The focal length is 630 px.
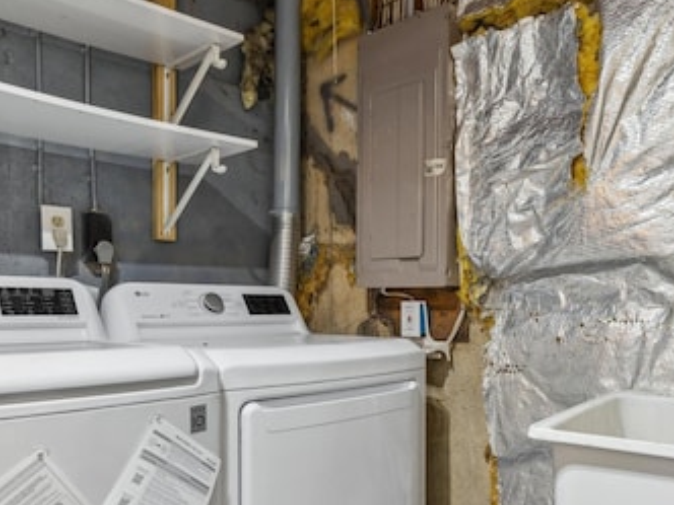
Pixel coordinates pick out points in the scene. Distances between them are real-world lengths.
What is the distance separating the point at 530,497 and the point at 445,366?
451 millimetres

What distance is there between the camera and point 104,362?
1.06 m

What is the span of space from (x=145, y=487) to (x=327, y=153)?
57.1 inches

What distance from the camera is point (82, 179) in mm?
1878

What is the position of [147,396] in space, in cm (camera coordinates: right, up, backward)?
(-33, -26, -109)

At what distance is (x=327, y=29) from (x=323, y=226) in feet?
2.23

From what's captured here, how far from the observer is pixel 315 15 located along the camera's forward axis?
2.29 m

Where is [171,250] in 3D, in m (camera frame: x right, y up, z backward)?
(-0.53, 0.00, -2.05)

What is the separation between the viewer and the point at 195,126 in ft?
6.99

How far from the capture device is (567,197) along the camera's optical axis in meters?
1.62

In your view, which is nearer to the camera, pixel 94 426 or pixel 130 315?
pixel 94 426

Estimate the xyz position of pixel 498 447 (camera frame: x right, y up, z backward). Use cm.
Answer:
(45, -55, -168)

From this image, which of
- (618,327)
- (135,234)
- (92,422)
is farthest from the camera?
(135,234)

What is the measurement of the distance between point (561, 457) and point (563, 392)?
2.08 ft

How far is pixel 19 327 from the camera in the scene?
143cm

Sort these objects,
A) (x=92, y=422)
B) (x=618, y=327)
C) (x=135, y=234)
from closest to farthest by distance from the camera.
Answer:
(x=92, y=422), (x=618, y=327), (x=135, y=234)

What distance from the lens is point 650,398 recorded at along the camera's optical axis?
1346 millimetres

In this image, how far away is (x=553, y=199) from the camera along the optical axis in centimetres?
164

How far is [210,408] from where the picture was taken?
1.17m

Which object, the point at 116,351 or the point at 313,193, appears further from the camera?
the point at 313,193

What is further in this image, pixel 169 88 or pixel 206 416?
pixel 169 88

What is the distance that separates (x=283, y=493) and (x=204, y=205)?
1.15m

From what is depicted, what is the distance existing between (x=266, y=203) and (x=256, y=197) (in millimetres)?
50
